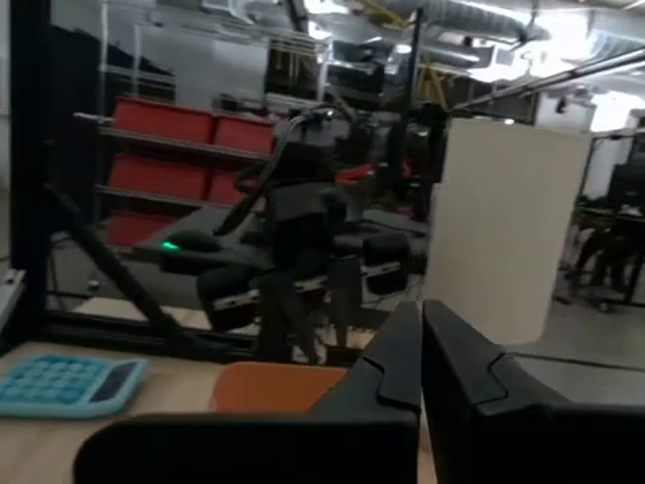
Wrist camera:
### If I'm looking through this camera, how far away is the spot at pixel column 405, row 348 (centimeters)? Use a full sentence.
The range from the camera to the spot at pixel column 405, row 348 is 7.6 cm.

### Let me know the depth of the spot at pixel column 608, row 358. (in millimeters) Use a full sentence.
The z-distance from the camera to the spot at pixel column 608, row 358 is 2901 mm.

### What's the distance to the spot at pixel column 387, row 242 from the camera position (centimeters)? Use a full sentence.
In camera coordinates, the spot at pixel column 387, row 242 has a depth of 38.9 cm.

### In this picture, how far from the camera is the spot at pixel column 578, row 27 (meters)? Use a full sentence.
From the lens, the spot at pixel column 578, row 27 is about 3.721 m away.

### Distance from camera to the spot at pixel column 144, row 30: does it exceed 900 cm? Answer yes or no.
no

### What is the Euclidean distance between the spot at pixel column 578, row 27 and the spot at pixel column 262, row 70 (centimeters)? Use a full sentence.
The direct distance between the spot at pixel column 578, row 27 and the spot at pixel column 262, row 70 works out to 293.1 cm.

